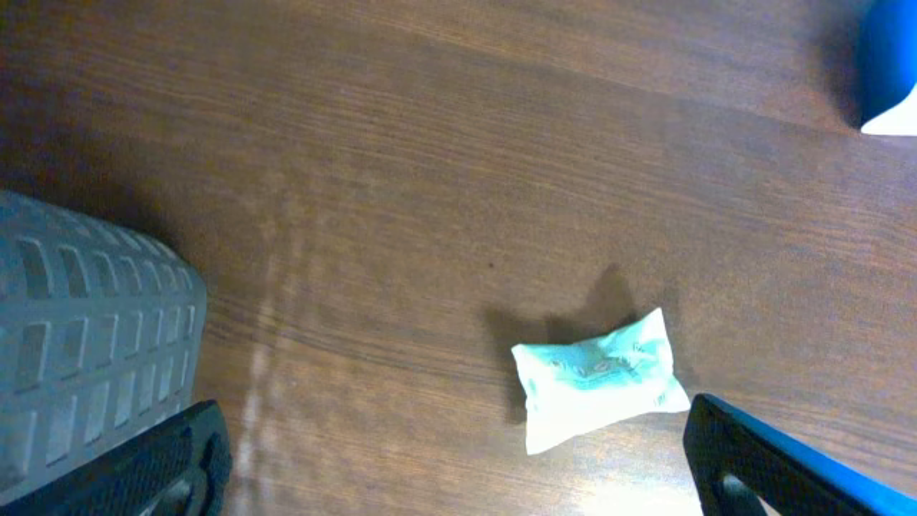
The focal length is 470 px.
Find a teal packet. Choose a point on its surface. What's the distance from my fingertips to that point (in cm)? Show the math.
Where the fingertips would meet: at (455, 423), depth ≈ 9.5 cm
Teal packet: at (599, 374), depth ≈ 34.4 cm
Ahead = object depth − fingertip depth = 34.4 − 9.5 = 24.9 cm
Right of the fingertips ≈ 10.4 cm
Down from the fingertips ≈ 5.2 cm
Total distance = √(ahead² + right² + down²) = √(24.9² + 10.4² + 5.2²) = 27.5 cm
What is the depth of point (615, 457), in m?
0.376
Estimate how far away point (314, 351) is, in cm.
36.8
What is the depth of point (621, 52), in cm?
39.7
